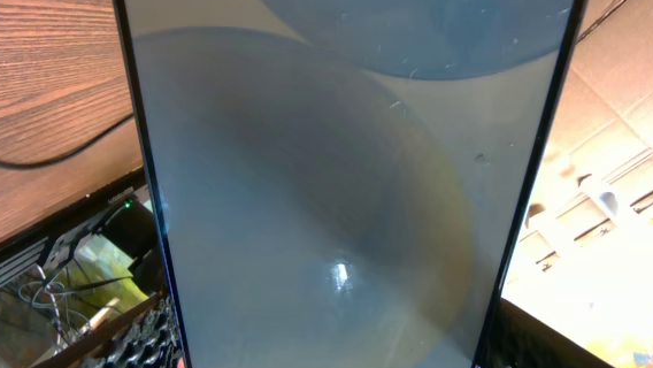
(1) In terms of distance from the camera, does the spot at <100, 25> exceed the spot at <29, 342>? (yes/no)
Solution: No.
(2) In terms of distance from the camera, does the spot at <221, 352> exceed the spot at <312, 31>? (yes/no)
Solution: Yes.
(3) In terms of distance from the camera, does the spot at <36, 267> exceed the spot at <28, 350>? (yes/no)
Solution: No.
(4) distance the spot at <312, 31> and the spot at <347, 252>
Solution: Around 4.4 centimeters.
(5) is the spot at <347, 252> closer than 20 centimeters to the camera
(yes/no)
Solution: Yes.
